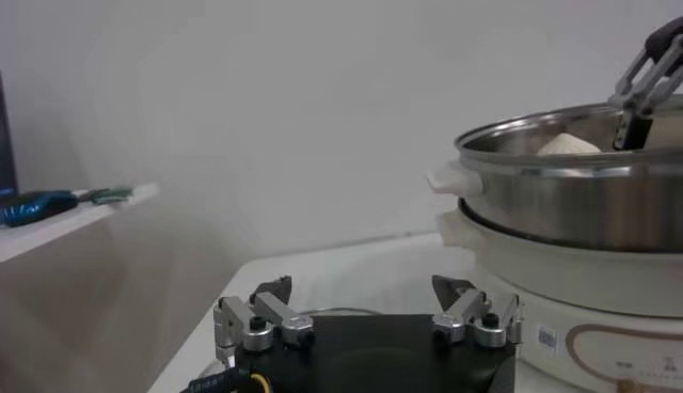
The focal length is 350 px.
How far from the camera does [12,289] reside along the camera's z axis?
2.744 ft

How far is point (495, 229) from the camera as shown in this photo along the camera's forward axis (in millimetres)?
318

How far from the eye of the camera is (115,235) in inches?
30.42

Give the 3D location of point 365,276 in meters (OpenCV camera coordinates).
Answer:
(0.035, 0.129, 0.594)

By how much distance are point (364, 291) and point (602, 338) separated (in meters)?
0.33

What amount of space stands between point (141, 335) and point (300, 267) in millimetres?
494

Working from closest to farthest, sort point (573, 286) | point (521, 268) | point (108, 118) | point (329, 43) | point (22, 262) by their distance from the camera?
point (573, 286), point (521, 268), point (329, 43), point (108, 118), point (22, 262)

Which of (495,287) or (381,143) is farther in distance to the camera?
(381,143)

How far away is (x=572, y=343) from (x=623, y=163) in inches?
6.12

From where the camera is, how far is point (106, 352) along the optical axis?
873 millimetres

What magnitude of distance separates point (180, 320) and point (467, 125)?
0.77 meters

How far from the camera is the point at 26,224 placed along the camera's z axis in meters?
0.47

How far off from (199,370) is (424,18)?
0.64m

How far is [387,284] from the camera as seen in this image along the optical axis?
21.84 inches

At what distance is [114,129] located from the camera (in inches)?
27.63

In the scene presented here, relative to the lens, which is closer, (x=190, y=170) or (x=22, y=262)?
(x=190, y=170)

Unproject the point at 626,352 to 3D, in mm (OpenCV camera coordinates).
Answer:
(216, 117, 265)

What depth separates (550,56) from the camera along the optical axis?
60.6 centimetres

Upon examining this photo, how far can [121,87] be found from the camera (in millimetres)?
676

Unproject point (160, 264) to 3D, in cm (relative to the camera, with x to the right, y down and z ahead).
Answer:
(-41.6, 14.5, 78.6)

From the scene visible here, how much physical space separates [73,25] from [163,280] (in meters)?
0.54

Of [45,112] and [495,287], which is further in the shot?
[45,112]

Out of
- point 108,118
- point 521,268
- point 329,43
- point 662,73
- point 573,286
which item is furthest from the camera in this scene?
point 108,118
